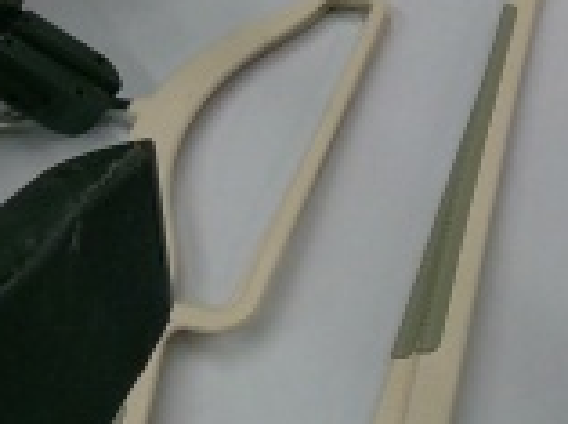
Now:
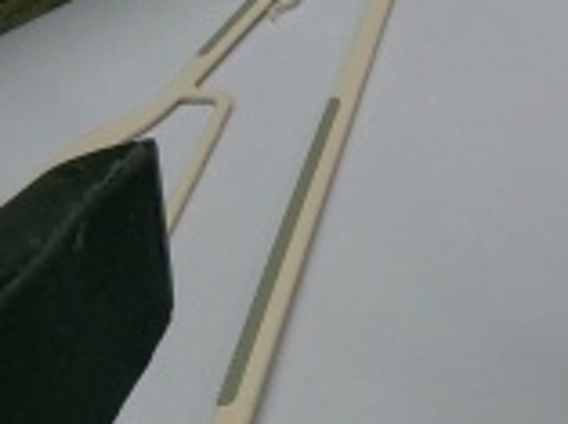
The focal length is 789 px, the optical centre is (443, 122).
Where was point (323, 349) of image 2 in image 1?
[511, 304]
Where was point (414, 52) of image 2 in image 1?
out of view
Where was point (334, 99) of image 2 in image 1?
[509, 18]
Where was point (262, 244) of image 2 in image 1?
[432, 175]
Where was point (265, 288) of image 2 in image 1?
[440, 225]
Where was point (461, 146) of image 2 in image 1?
out of view
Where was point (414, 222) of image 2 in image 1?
out of view
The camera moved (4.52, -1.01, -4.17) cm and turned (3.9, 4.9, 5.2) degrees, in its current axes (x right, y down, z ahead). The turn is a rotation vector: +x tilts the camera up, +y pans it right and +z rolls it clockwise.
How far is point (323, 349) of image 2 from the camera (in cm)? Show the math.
Match in image 1: (511, 304)
Lens distortion: small
Corrected for the turn = (511, 304) rotated by (-3.9, -4.9, -5.2) degrees = (463, 357)
Disparity in x = 463 - 323 = 140 px
Pixels from centre = 463 - 443 = 20 px
Depth = (focal length · move right - pixels from centre · move ahead) / disparity = (789 · 4.52 - 20 · (-4.17)) / 140 = (3566.28 - (-83.4)) / 140 = 3649.68 / 140 = 26.1 cm
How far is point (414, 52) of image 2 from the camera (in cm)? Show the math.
Match in image 1: out of view, so can't triangulate
Depth ≈ 37.8 cm
